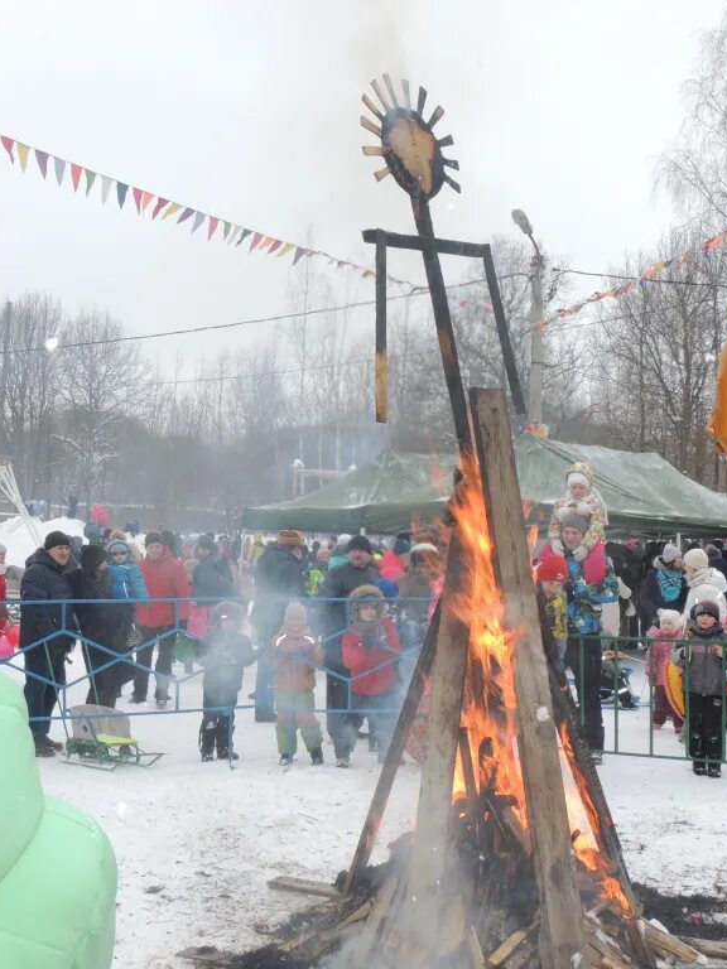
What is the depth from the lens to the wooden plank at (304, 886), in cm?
518.8
